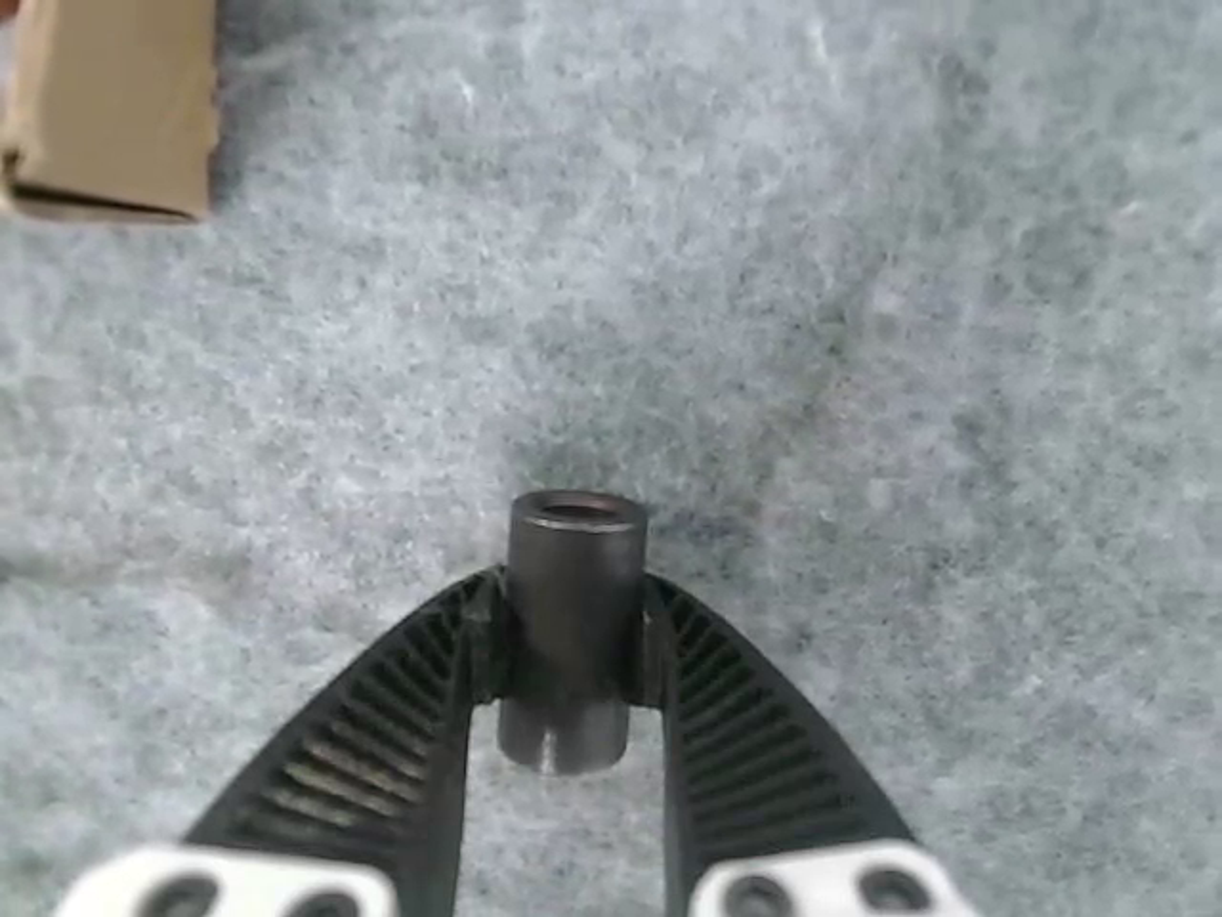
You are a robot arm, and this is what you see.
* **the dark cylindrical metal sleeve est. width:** 1.5 centimetres
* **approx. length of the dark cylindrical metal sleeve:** 3.8 centimetres
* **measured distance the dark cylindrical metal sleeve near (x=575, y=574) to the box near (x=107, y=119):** 7.7 centimetres
